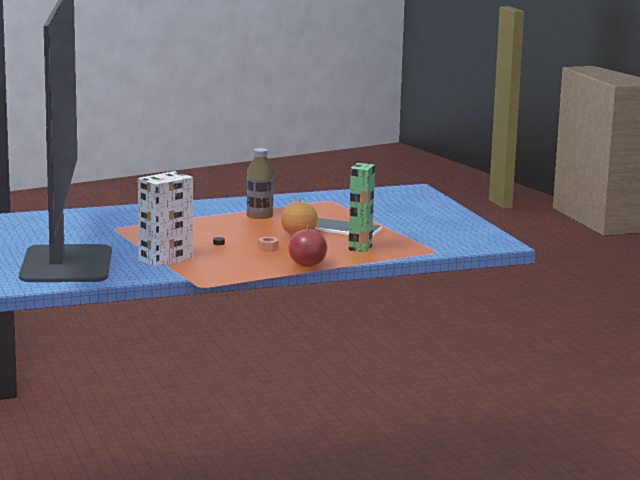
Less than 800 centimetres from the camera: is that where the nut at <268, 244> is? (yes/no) Yes
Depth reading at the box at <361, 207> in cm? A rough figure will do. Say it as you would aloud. Three hundred sixteen centimetres
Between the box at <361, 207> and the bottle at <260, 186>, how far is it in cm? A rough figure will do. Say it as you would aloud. Thirty-one centimetres
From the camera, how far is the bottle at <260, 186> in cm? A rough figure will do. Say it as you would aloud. Three hundred thirty-eight centimetres
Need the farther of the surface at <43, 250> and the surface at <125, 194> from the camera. The surface at <125, 194>
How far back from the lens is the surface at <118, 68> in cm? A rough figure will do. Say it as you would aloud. Six hundred sixty-three centimetres
